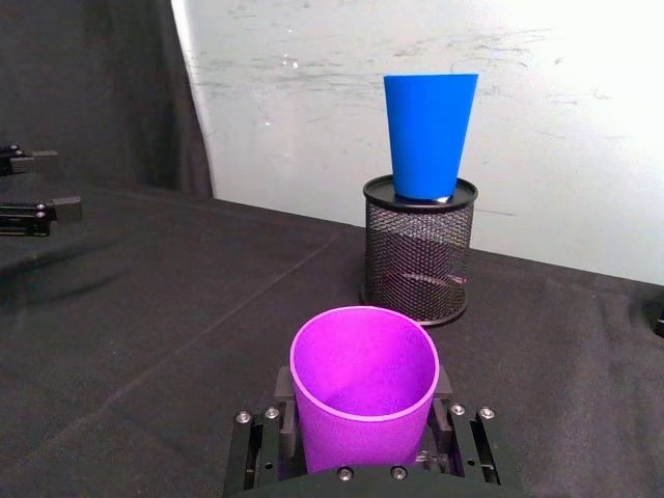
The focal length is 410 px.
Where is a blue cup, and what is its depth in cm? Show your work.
Position in the image: (430, 106)
Edge pixels: (390, 137), (465, 136)
Apparent size = sqrt((465 - 390)^2 + (137 - 136)^2) = 75 px
Actual size: about 5.0 cm
Distance from the camera = focal length * actual size / apparent size = 410 * 5.0 / 75 = 27.3 cm
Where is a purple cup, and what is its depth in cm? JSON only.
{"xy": [365, 367], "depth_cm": 17.0}
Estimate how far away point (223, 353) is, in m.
0.292
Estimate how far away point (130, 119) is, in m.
0.844
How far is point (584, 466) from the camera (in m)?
0.203
